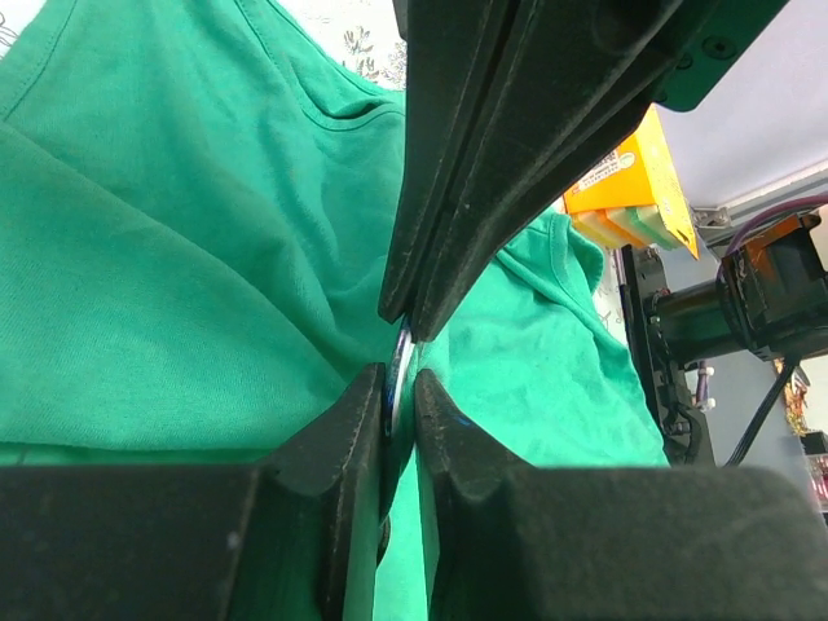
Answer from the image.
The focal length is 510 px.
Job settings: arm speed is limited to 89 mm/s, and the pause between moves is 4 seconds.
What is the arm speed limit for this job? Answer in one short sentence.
The arm speed limit is 89 mm/s.
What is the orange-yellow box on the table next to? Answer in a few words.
Next to the green fabric
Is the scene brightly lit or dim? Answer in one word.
Bright
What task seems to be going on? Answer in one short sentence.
Robot grippers seem to be handling a green garment, perhaps to fold or straighten it.
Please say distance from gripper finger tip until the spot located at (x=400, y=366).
2.6 cm
